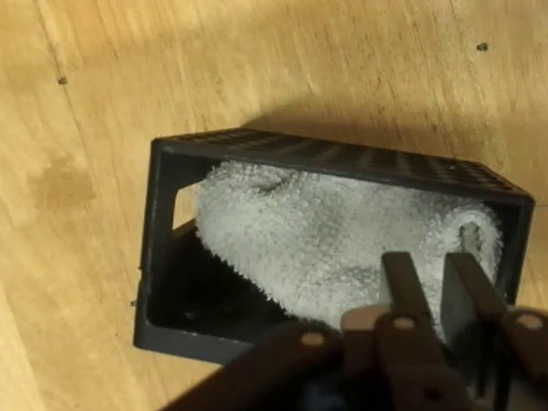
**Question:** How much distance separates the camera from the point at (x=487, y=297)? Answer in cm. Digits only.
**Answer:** 13.4

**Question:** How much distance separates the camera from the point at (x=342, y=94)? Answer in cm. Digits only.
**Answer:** 34.6

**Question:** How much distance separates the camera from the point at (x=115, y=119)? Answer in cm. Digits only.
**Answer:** 37.2

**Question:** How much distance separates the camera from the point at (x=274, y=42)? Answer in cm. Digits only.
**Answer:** 34.8

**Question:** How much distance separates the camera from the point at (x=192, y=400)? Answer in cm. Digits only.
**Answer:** 9.9

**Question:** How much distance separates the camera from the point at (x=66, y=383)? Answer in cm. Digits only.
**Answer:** 40.6

